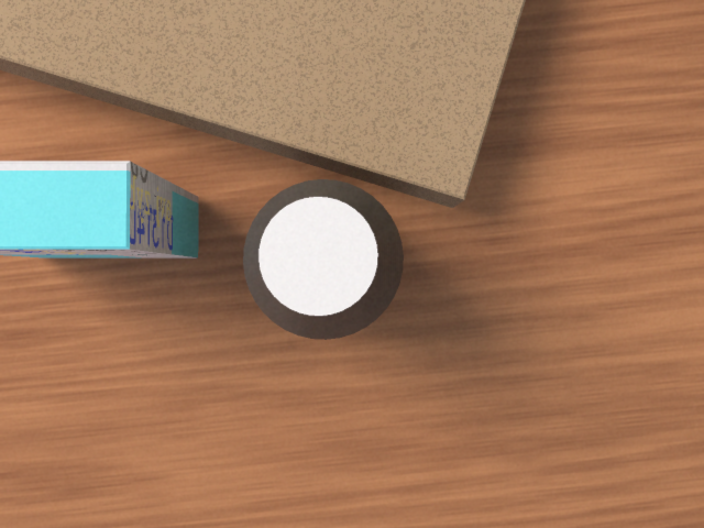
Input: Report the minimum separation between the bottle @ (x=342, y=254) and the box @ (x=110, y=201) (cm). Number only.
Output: 2.8
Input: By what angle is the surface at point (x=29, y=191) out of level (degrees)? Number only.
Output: 0
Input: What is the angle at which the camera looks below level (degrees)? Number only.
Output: 89
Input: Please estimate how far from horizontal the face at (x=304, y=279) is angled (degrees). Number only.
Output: 0
